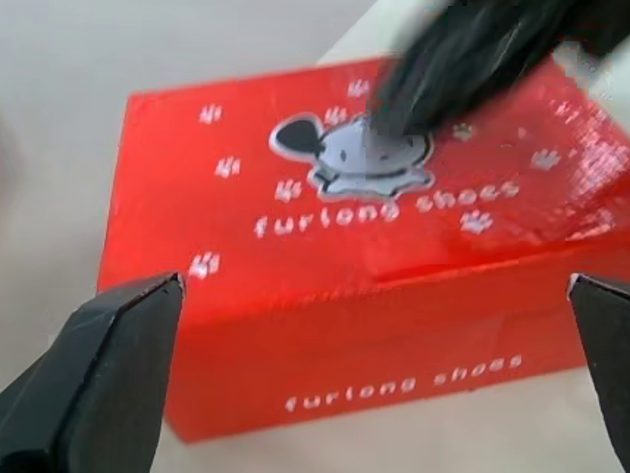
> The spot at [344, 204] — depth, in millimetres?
roughly 218 mm
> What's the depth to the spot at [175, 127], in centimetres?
roughly 26.5 cm
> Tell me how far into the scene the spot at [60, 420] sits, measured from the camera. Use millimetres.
roughly 61 mm
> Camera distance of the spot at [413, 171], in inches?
roughly 9.0 in
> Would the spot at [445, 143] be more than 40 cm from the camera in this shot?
no
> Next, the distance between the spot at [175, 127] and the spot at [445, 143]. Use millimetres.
roughly 120 mm
